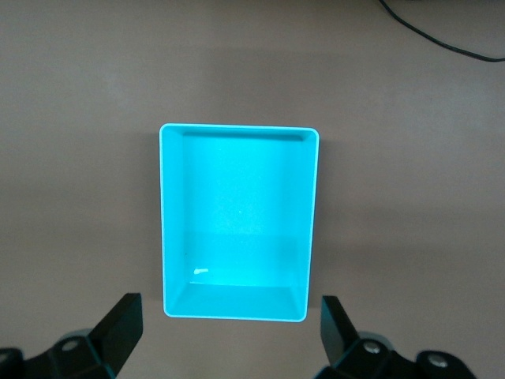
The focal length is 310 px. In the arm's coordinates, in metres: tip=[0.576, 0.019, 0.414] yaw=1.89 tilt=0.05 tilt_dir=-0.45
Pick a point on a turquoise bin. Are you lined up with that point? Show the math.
Turquoise bin: at (239, 183)
Going straight down, the gripper lands at: (253, 189)
Error right in the image ≈ -0.026 m
Error up in the image ≈ 0.013 m
Image right, in the arm's axes = (cos(yaw), sin(yaw)) = (cos(1.89), sin(1.89)) = (-0.314, 0.949)
Image up, in the arm's axes = (-sin(yaw), cos(yaw)) = (-0.949, -0.314)
Move = error right × image right + error up × image up = -0.026 × (-0.314, 0.949) + 0.013 × (-0.949, -0.314) = (-0.004, -0.029) m
Goal = tip + move = (0.576, 0.019) + (-0.004, -0.029) = (0.572, -0.010) m
Length of the move = √((-0.004)² + (-0.029)²) = 0.029 m
Lined up (within 0.02 m)? 0.029 ≥ 0.02, so no
